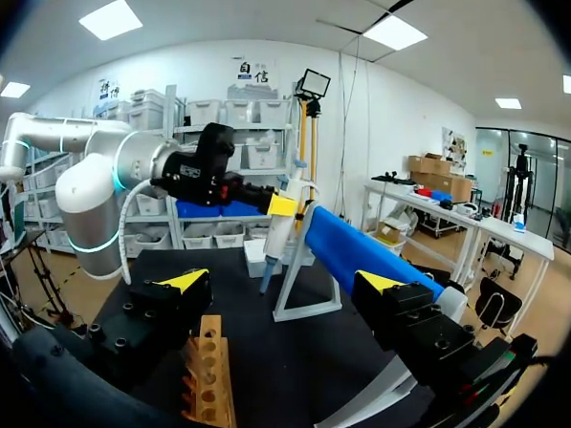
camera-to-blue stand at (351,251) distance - 9 inches.
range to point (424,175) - 103 inches.
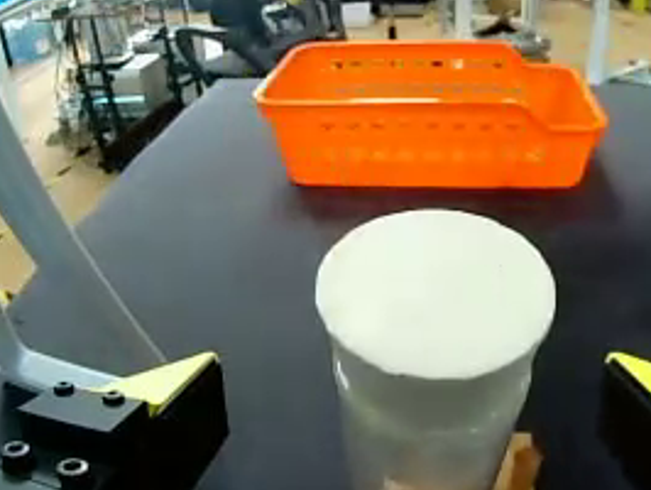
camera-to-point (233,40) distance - 59 inches.
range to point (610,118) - 20 inches.
